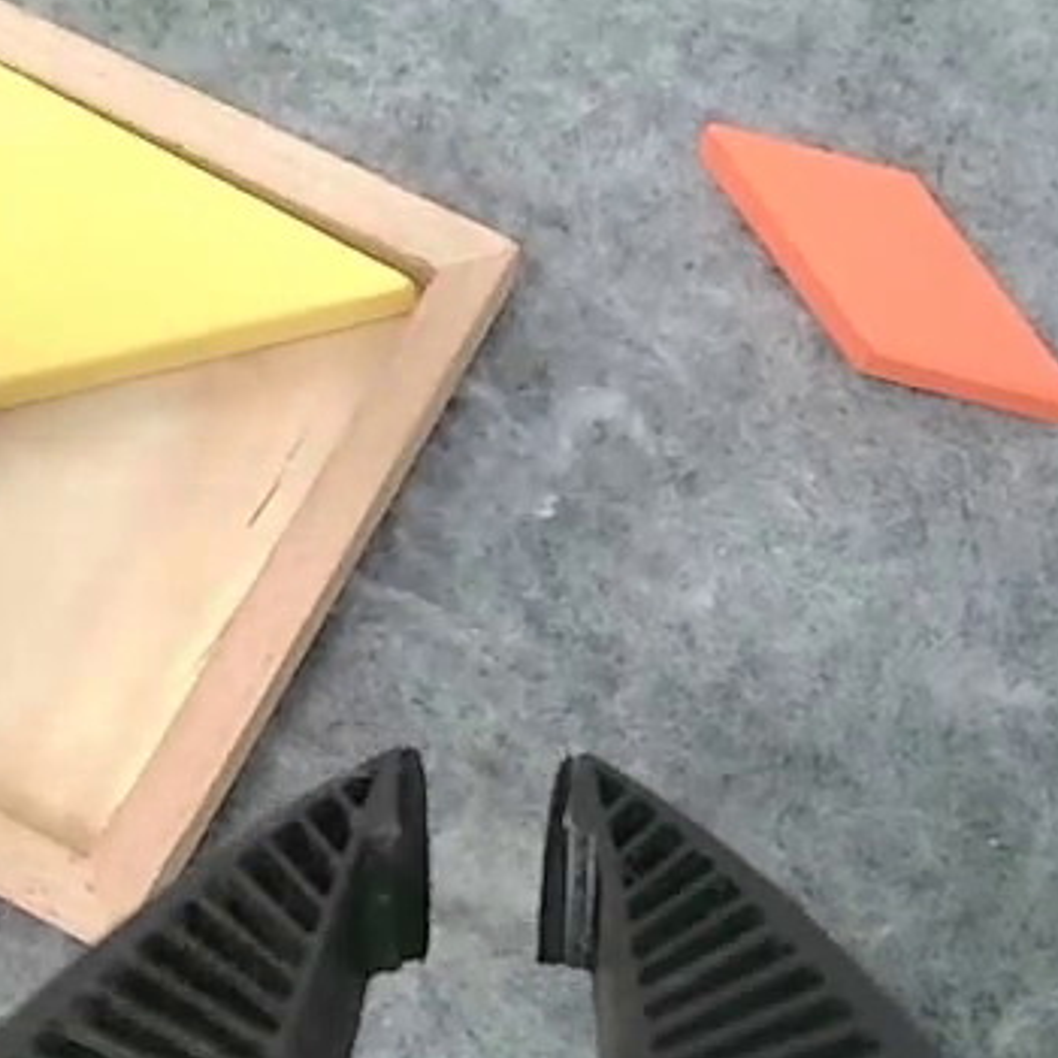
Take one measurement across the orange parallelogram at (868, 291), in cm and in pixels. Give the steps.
Real size ≈ 2.9 cm
Edges: (821, 328), (955, 225)
Size in the image = √((955 − 821)² + (328 − 225)²) = 169 px
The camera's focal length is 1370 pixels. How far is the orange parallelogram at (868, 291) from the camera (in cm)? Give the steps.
Distance from the camera = focal length × real size ÷ size in the image = 1370 × 2.9 ÷ 169 = 23.5 cm
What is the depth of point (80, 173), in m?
0.218
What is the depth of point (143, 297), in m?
0.212
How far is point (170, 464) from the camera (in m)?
0.212
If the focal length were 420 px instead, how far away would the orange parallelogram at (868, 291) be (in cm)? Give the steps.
Distance from the camera = focal length × real size ÷ size in the image = 420 × 2.9 ÷ 169 = 7.2 cm
